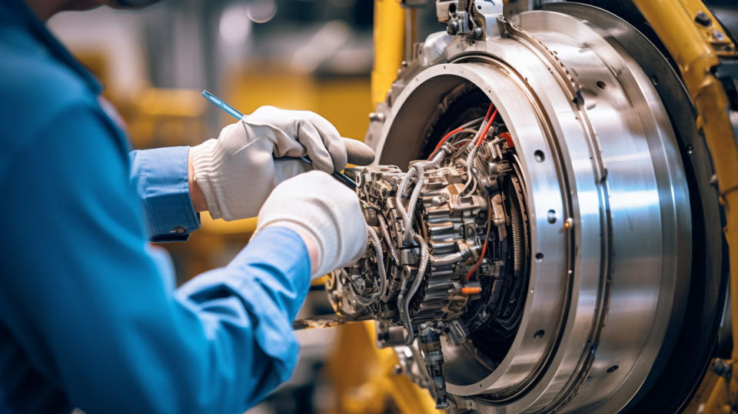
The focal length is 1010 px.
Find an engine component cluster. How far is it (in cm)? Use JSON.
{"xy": [442, 248], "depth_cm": 105.0}
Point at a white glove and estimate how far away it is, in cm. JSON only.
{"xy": [257, 155], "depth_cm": 107.9}
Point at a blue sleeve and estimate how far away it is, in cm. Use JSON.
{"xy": [164, 192], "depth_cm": 114.2}
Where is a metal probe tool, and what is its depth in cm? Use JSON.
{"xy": [239, 116], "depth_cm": 111.5}
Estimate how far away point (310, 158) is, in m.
1.098
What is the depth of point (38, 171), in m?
0.738
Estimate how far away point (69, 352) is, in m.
0.751
